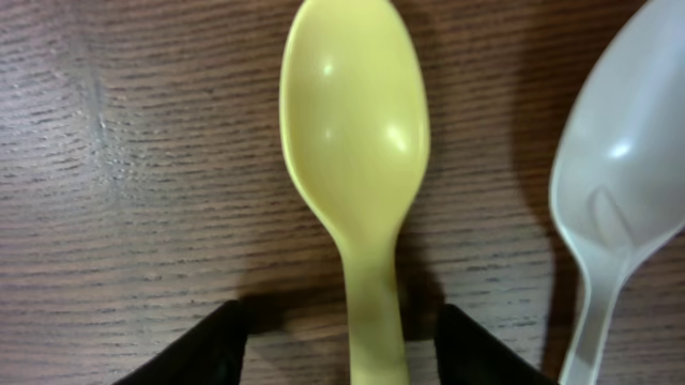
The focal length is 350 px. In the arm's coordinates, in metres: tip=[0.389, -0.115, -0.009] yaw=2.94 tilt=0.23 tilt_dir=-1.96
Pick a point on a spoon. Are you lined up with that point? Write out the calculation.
Spoon: at (617, 187)
Where the gripper would land: (338, 313)
Gap right in the image: about 0.066 m
Gap up in the image: about 0.038 m
Image right, in the arm's axes = (cos(yaw), sin(yaw)) = (cos(2.94), sin(2.94)) = (-0.980, 0.200)
Image up, in the arm's axes = (-sin(yaw), cos(yaw)) = (-0.200, -0.980)
Move = gap right * image right + gap up * image up = 0.066 * (-0.980, 0.200) + 0.038 * (-0.200, -0.980) = (-0.072, -0.024) m
Target = tip + move = (0.389, -0.115) + (-0.072, -0.024) = (0.317, -0.139) m
Length of the move = sqrt((-0.072)^2 + (-0.024)^2) = 0.076 m
Lined up (within 0.02 m)? 0.076 >= 0.02, so no
